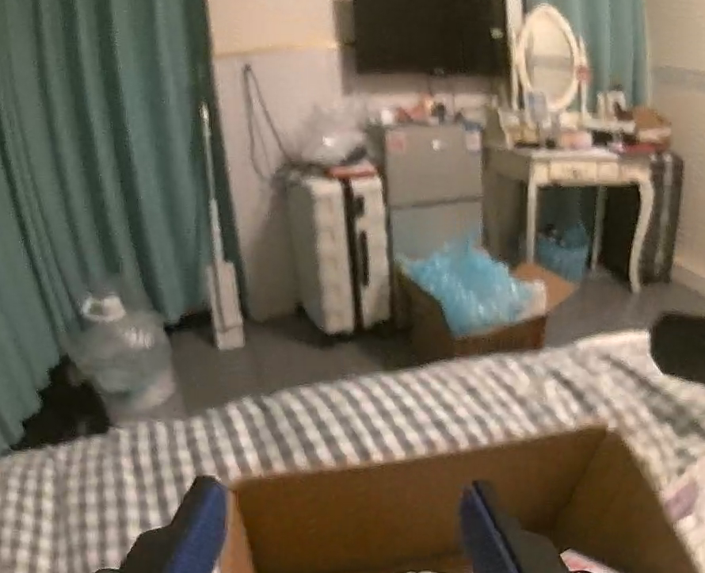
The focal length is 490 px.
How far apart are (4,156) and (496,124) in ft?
6.46

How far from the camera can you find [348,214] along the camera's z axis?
5.309 feet

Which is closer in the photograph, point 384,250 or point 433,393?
point 433,393

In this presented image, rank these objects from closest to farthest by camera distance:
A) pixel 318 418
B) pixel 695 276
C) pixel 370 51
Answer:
1. pixel 318 418
2. pixel 370 51
3. pixel 695 276

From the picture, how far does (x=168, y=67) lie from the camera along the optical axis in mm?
1667

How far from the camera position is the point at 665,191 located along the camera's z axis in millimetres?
1959

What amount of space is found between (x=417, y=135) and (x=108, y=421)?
4.547 ft

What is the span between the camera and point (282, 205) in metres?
1.94

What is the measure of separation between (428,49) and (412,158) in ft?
1.89

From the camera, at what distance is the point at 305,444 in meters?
0.36

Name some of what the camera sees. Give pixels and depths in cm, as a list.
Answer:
- open cardboard box [421,506]: 23.3 cm

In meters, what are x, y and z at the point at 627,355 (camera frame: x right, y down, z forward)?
(0.296, 0.063, 0.463)

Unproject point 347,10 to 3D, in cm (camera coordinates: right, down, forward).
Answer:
(-1.2, -111.1, 173.9)

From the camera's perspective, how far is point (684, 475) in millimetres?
296

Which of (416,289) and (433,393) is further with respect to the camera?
(416,289)

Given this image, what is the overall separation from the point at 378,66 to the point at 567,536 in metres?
1.87

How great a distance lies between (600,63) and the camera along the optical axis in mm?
2025

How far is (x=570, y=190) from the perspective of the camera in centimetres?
215.4
